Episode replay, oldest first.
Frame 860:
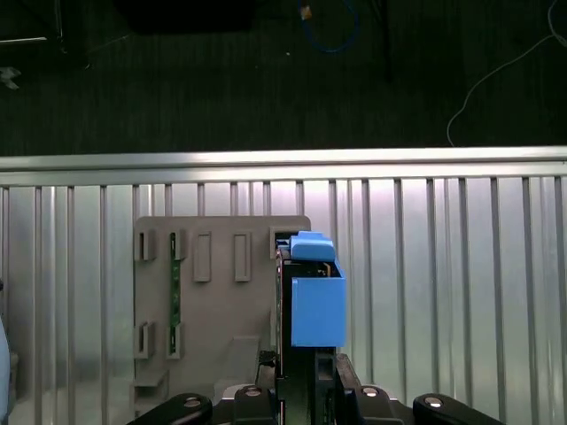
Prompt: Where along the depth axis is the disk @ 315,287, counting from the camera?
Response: approx. 4.7 inches

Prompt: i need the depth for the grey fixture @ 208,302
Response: approx. 16.1 inches

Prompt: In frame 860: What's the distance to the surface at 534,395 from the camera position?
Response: approx. 16.6 inches

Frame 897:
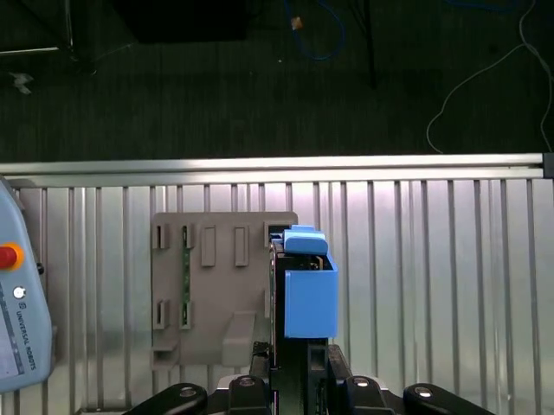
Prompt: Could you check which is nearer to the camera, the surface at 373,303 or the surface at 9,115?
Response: the surface at 373,303

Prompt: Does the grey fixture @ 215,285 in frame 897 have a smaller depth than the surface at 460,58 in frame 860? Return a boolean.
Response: true

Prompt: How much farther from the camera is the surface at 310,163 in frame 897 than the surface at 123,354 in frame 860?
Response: 3.3 inches

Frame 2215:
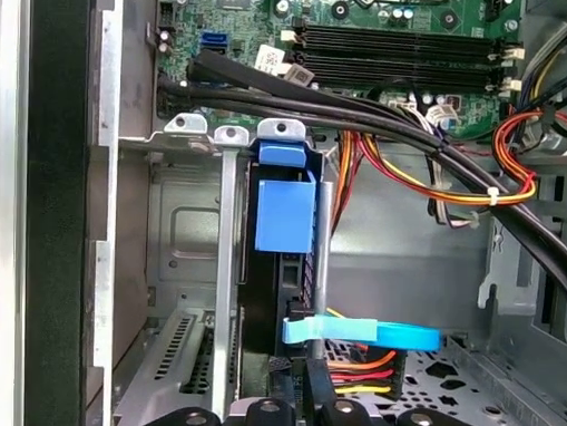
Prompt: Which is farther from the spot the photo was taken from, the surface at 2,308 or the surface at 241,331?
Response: the surface at 2,308

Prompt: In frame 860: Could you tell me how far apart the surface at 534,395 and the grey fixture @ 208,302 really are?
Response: approx. 16.1 inches

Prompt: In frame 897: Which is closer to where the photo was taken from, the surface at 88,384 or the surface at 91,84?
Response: the surface at 88,384

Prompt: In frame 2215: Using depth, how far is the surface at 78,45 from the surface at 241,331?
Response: approx. 4.5 inches

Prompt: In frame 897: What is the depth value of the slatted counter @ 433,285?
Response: approx. 19.6 inches

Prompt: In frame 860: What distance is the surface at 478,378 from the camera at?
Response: approx. 16.5 inches

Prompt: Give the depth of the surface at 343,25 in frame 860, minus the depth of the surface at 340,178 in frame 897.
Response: 30.1 inches

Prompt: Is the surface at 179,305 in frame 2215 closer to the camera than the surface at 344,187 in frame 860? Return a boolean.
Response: true

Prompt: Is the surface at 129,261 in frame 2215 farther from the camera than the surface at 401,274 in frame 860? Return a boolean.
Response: false

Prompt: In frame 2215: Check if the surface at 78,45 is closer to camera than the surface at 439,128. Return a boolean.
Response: true

